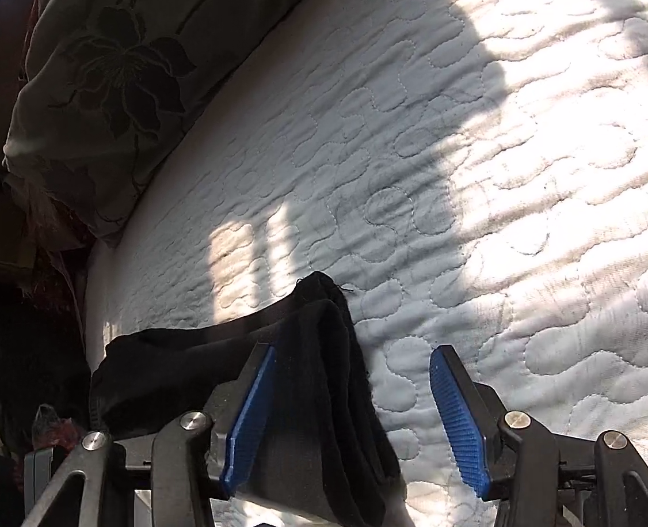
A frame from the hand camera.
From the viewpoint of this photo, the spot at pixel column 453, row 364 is 99 millimeters away.
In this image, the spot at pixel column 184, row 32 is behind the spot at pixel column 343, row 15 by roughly 69 millimeters.
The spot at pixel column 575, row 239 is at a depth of 91 millimeters.
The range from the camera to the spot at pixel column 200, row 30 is 258 millimeters.
